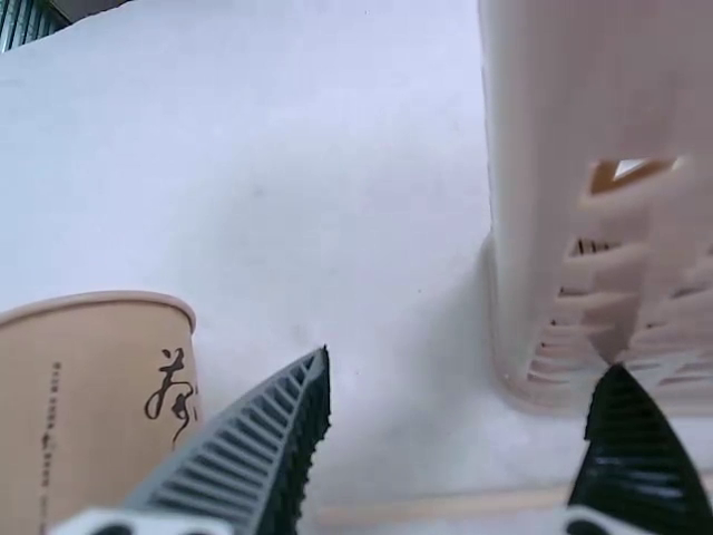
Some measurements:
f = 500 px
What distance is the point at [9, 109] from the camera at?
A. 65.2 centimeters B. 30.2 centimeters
B
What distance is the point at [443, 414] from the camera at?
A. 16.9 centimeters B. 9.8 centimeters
A
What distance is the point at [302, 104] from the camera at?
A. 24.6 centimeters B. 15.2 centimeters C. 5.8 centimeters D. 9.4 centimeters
A
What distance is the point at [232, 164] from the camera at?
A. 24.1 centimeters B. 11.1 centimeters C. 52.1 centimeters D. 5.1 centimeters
A
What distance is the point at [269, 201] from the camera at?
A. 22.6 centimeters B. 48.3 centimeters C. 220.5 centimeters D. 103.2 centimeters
A
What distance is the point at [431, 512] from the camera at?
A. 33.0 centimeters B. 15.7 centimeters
B
